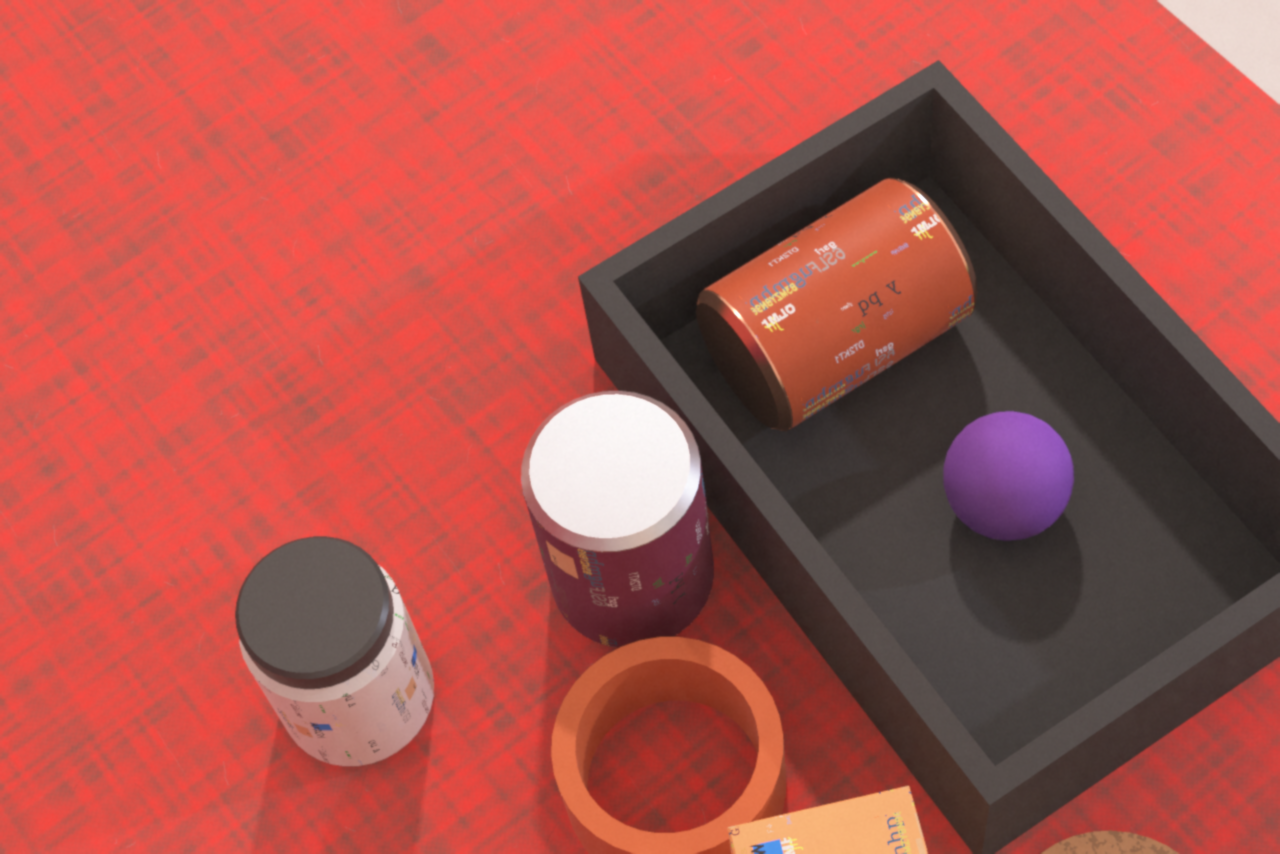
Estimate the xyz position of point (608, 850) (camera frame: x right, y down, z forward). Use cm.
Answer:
(-1.3, 17.3, 92.9)

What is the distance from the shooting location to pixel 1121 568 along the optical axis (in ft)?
3.295

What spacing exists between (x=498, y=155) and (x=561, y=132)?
0.111 ft

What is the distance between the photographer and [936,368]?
1.060 m

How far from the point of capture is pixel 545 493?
0.925 m

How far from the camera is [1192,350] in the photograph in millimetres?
971

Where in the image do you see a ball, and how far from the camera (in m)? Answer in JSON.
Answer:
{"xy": [1008, 476], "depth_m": 0.971}

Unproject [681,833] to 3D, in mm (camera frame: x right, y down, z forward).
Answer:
(17, 164, 917)

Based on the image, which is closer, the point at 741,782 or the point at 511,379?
the point at 741,782

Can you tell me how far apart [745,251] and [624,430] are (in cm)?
16.1

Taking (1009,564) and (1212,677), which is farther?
(1009,564)

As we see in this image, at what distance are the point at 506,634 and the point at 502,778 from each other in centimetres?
6.8

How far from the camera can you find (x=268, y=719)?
1.008 m

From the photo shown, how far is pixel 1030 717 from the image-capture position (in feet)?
3.200

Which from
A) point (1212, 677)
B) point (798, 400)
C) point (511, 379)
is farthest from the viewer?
point (511, 379)

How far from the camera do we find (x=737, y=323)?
0.996m

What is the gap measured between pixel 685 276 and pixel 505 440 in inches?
4.50

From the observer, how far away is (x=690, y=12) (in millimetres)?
1174
